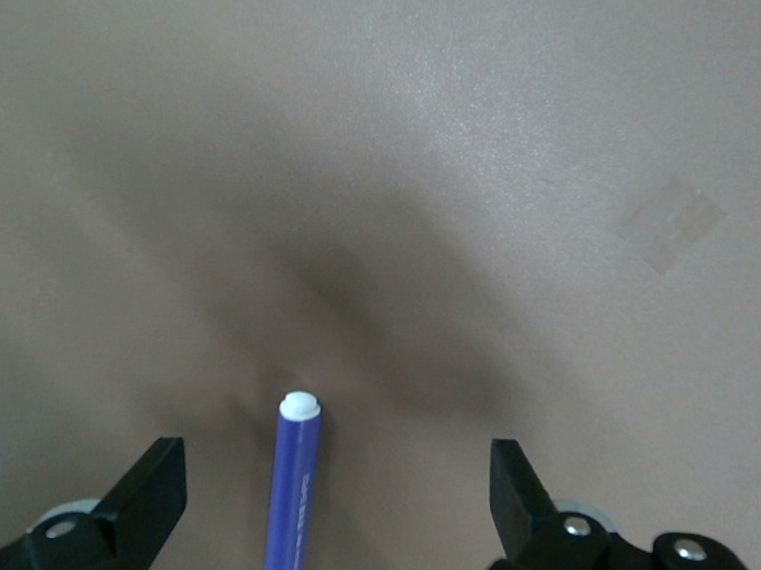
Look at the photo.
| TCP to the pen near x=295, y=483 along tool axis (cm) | 2.5 |
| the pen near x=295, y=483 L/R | left |
